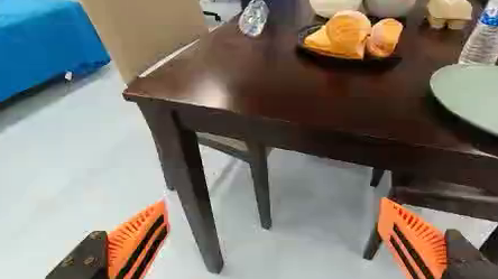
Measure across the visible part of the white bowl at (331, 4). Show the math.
True span ≈ 14.4 cm
Edges: (310, 1), (359, 8)
Span in pixels = sqrt((359 - 310)^2 + (8 - 1)^2) = 49 px
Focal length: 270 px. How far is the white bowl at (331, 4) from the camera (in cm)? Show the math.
Depth = focal length * true span / span in pixels = 270 * 14.4 / 49 = 79.3 cm
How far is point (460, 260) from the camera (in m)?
0.115
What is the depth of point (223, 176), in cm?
122.7
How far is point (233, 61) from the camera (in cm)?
57.2
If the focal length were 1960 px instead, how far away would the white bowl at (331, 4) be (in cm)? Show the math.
Depth = focal length * true span / span in pixels = 1960 * 14.4 / 49 = 576.0 cm
